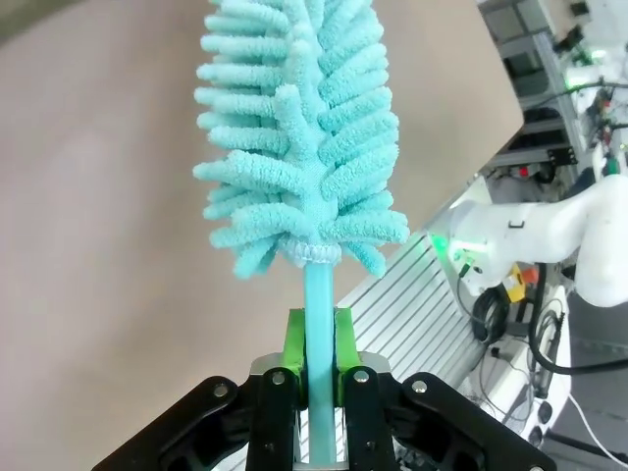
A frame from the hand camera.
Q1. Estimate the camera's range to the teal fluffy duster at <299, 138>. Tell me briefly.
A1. I'd estimate 10.1 cm.

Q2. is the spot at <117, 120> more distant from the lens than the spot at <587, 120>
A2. no

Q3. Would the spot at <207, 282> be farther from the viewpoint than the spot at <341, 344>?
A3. yes

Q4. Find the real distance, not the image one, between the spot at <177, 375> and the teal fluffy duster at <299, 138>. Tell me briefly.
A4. Close to 31.6 cm.

